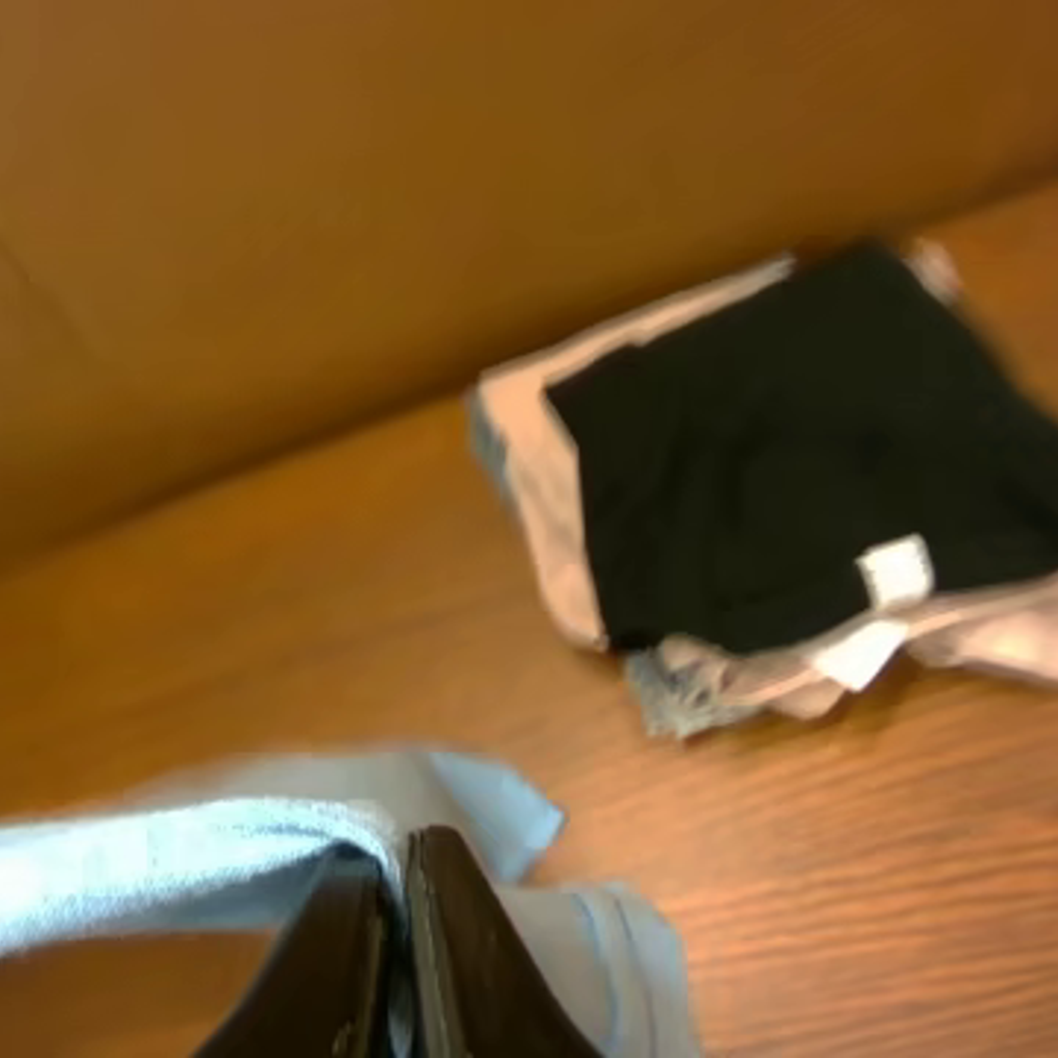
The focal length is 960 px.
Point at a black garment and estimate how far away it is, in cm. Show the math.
Pixel: (812, 427)
Opposite edges: (583, 511), (1019, 392)
Size in pixels = √((1019 - 583)² + (511 - 392)²) = 452 px
Real size ≈ 21.7 cm
Distance from the camera = focal length × real size / size in pixels = 960 × 21.7 / 452 = 46.1 cm
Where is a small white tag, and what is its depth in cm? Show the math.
Pixel: (853, 659)
Opposite edges: (830, 676), (907, 633)
Size in pixels = √((907 - 830)² + (676 - 633)²) = 88 px
Real size ≈ 4.2 cm
Distance from the camera = focal length × real size / size in pixels = 960 × 4.2 / 88 = 45.8 cm
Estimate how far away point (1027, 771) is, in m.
0.481
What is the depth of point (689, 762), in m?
0.538
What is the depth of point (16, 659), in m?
0.731
